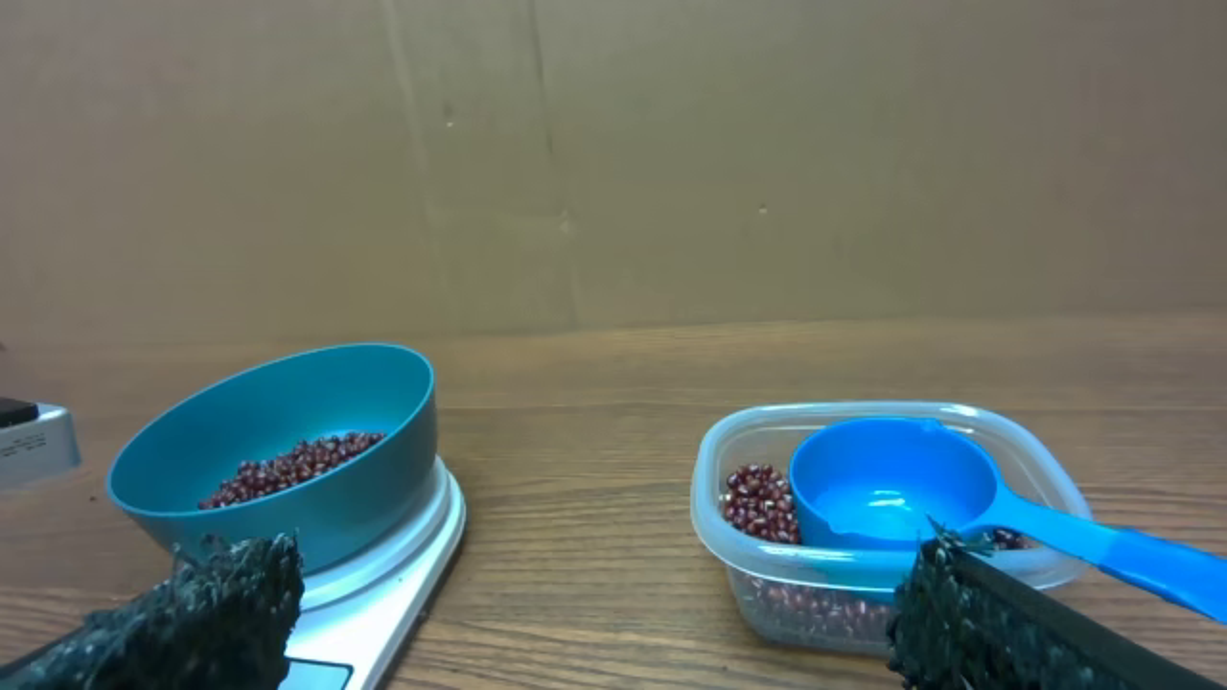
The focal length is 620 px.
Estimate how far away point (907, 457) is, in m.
0.31
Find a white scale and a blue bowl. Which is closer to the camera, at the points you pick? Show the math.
White scale: at (369, 595), depth ~ 31.7 cm
Blue bowl: at (338, 390), depth ~ 42.0 cm
Depths: 31.7 < 42.0
Closer to the camera: white scale
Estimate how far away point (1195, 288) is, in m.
0.54
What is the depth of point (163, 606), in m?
0.07
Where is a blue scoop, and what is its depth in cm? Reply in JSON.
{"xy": [888, 472], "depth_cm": 31.8}
